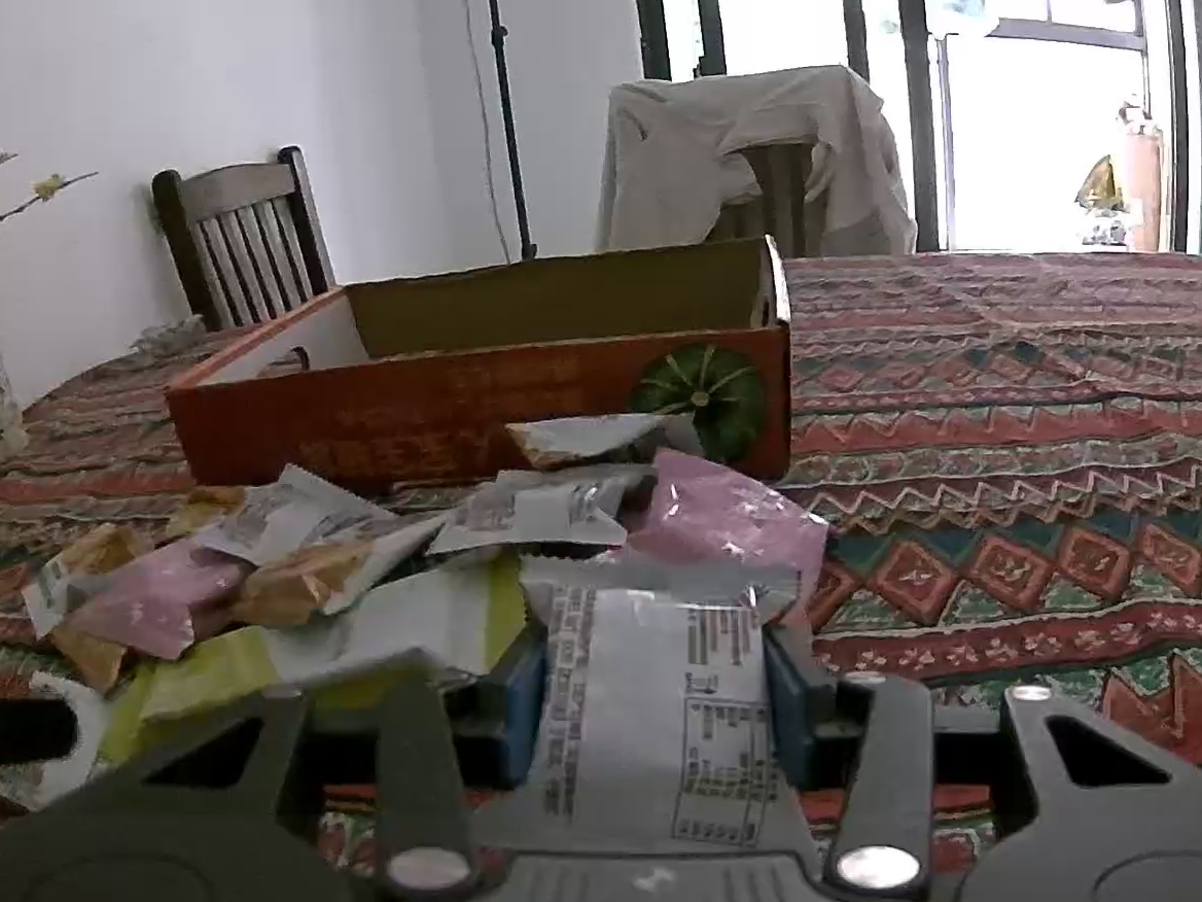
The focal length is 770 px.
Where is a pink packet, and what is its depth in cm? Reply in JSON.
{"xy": [708, 512], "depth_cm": 24.8}
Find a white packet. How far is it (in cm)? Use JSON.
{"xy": [296, 512], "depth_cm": 28.9}
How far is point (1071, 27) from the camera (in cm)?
292.0
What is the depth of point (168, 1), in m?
0.836
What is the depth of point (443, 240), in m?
1.961
